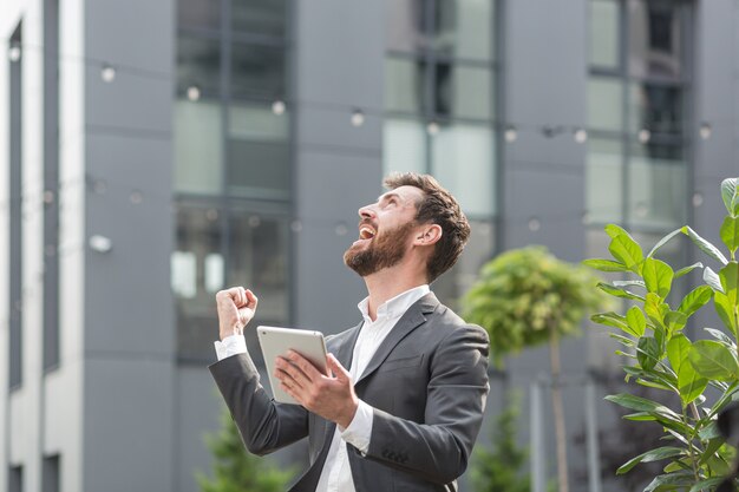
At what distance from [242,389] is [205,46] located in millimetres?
19298

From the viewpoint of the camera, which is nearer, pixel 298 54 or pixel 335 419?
pixel 335 419

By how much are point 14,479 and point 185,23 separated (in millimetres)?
8902

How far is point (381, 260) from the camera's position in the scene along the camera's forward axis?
4.00 metres

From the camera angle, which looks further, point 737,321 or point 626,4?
point 626,4

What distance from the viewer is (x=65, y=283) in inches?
909

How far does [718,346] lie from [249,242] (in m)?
20.3

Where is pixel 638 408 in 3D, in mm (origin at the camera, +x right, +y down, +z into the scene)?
(647, 393, 3834)

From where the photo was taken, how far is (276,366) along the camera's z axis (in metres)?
3.49

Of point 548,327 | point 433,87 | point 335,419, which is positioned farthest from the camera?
point 433,87

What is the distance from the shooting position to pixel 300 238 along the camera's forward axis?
23500 mm

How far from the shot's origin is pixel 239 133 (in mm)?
23031

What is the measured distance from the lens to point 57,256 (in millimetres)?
23750

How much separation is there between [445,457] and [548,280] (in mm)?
16730

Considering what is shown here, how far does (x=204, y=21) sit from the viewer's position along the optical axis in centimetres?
2291

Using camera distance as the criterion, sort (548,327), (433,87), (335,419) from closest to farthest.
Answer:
(335,419)
(548,327)
(433,87)

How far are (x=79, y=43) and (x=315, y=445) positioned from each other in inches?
756

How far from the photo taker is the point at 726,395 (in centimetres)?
356

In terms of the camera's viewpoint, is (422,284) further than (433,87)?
No

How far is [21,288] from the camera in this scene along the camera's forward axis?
2608 centimetres

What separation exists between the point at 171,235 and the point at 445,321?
19.1 metres

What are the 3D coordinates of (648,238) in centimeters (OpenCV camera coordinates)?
(454, -12, 2584)

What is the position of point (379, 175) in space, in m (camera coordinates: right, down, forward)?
(0.15, -1.07, 24.06)
